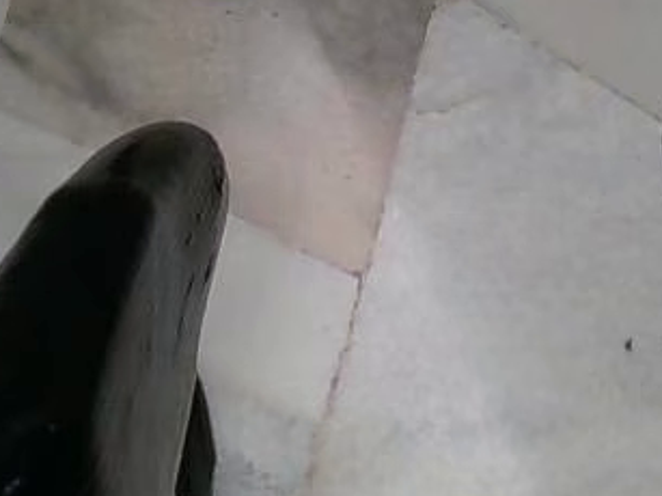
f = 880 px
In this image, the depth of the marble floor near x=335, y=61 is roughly 0.64 m.
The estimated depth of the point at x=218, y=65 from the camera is 0.63 m.
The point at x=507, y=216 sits 0.67 m from the camera.
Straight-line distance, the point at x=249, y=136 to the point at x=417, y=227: 0.14 m.
